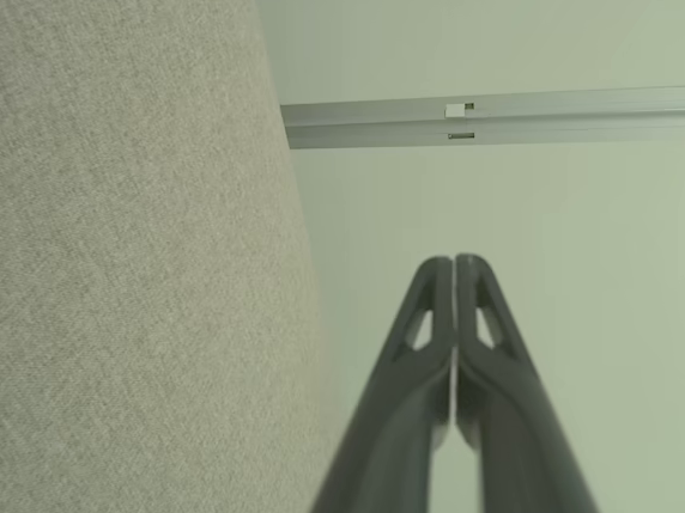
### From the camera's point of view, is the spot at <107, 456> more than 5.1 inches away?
Yes.

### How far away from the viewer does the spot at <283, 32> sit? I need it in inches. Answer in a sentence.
From the lens, the spot at <283, 32> is about 28.5 inches away.

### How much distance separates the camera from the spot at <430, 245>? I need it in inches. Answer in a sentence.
From where the picture was taken, the spot at <430, 245> is about 33.8 inches away.

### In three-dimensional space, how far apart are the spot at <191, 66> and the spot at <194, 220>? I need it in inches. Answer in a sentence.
The distance from the spot at <191, 66> to the spot at <194, 220> is 3.0 inches.

